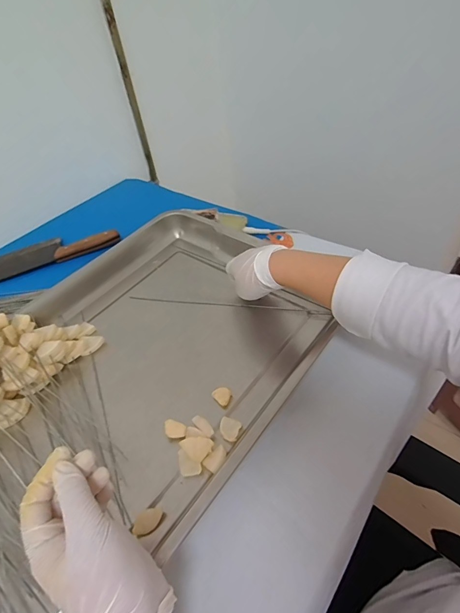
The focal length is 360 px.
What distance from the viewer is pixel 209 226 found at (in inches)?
25.03

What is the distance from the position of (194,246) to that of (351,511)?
0.479m

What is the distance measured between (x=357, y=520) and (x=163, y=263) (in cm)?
48.1

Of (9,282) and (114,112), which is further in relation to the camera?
(114,112)

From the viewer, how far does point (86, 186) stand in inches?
34.90

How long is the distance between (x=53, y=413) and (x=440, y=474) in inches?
19.76

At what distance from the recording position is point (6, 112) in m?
0.738

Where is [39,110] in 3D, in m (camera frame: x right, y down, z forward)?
(-0.405, -0.417, 0.764)

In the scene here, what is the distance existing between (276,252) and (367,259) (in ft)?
0.347

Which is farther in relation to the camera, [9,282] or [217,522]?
[9,282]

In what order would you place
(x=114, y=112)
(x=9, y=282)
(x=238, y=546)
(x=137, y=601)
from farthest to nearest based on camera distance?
(x=114, y=112) > (x=9, y=282) > (x=238, y=546) > (x=137, y=601)

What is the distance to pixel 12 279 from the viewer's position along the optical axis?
66.5 centimetres

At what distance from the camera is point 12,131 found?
0.756m

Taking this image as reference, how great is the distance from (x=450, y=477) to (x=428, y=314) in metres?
0.255

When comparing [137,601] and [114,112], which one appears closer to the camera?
[137,601]

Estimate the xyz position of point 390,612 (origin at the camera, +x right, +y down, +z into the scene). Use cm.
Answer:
(17.1, 32.6, 38.2)

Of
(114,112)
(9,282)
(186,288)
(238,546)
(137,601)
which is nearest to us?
(137,601)

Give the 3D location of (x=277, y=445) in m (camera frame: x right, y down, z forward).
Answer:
(0.052, 0.150, 0.386)

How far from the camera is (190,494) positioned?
37.6cm

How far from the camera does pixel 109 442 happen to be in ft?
1.406

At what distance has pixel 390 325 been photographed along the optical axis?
365 mm

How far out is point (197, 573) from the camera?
0.326 m

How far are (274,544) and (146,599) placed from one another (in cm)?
14.8
